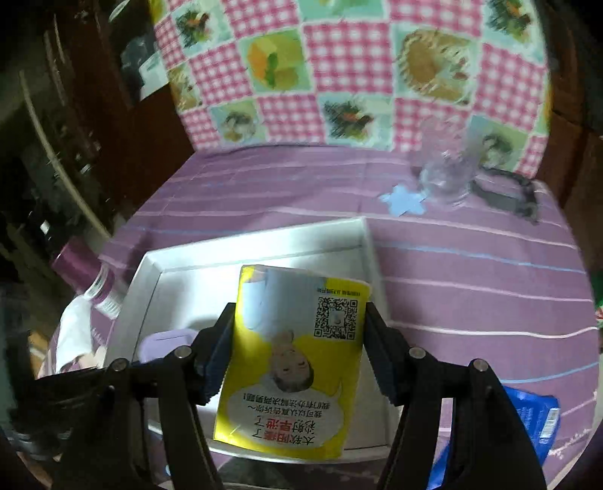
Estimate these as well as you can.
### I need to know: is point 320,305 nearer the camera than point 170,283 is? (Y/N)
Y

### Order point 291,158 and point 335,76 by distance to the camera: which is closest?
Point 335,76, I think.

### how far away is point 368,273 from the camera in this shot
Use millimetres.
I'd estimate 205 mm.

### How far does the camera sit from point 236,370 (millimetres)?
I'd estimate 95 mm.

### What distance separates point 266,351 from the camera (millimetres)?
100 mm.

